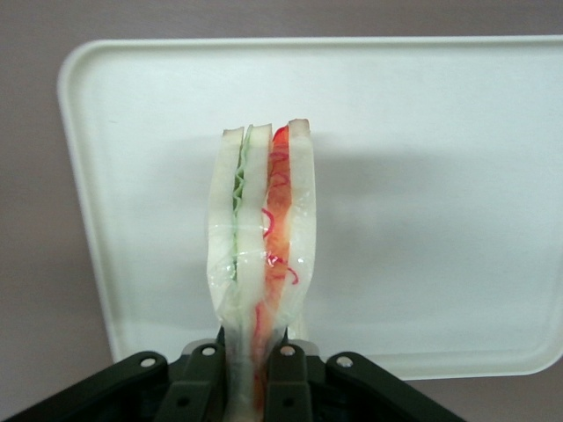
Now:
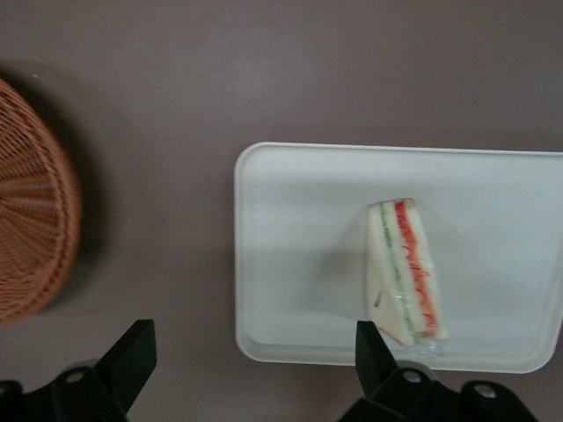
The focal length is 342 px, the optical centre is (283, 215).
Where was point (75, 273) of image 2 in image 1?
out of view
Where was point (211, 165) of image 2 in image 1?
[25, 91]
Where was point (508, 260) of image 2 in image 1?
[505, 217]
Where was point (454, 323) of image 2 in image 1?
[432, 314]
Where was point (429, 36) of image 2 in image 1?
out of view
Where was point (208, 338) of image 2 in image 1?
[76, 363]
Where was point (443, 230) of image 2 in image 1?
[410, 177]
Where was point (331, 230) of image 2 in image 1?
hidden
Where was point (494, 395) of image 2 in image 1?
on the gripper
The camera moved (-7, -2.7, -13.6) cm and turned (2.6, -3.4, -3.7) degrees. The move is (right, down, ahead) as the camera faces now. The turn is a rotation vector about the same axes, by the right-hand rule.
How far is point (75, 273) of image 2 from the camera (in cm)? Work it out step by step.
Same point in image 1: out of view, so can't triangulate
Depth ≈ 40.9 cm
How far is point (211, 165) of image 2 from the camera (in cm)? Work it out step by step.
Same point in image 1: (25, 91)
Lens distortion: small
Corrected for the turn = (25, 91) rotated by (-2.6, 3.4, 3.7) degrees = (67, 98)
Disparity in x = 67 - 211 = -144 px
Pixels from centre = 67 - 283 = -216 px
Depth = (focal length · move right - pixels from centre · move ahead) / disparity = (342 · (-7) - (-216) · (-13.6)) / (-144) = (-2394 - 2937.6) / (-144) = -5331.6 / (-144) = 37.0 cm
